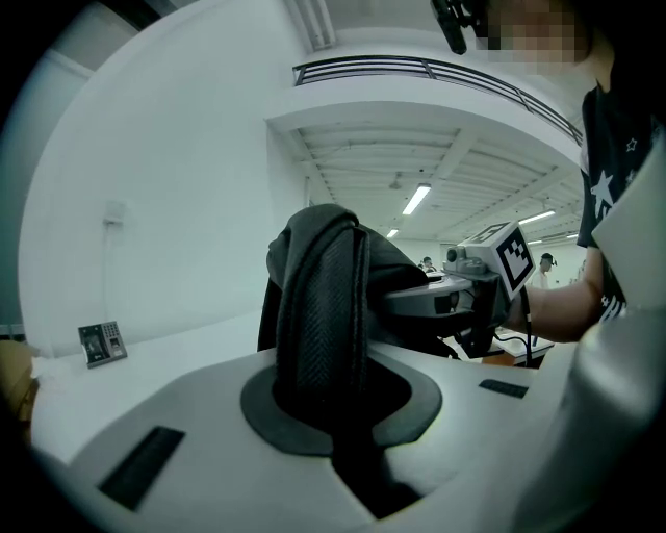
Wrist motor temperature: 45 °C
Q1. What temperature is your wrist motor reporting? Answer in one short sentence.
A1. My wrist motor is reporting 45 °C.

Q2. What is the depth value of pixel <335, 120>, in cm? Just the number.
A2. 115.0

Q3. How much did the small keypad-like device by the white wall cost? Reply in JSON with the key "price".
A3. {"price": "can't tell from the photo"}

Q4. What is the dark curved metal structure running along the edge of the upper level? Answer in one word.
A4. Railing

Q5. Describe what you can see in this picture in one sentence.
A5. In a large white room with a curved balcony, a dark fabric item that looks like a bag stands on a white surface while a person in a black star-patterned shirt holds a device with a black-and-white marker cube.

Q6. how far away is pixel <207, 178> from the spot near <323, 311>
Use cm. Just the number.
A6. 109.4

